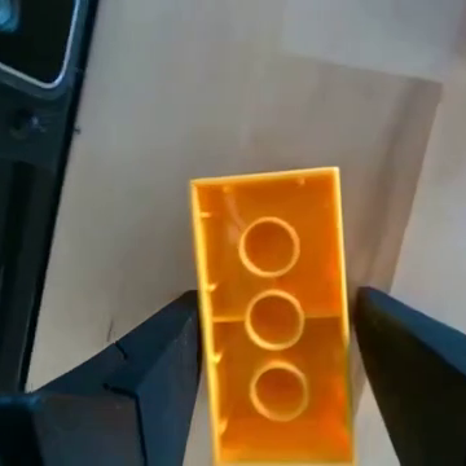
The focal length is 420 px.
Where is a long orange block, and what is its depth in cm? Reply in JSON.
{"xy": [268, 214], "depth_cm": 9.4}
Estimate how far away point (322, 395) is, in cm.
9.4
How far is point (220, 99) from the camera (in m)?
0.109
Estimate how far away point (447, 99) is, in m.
0.102
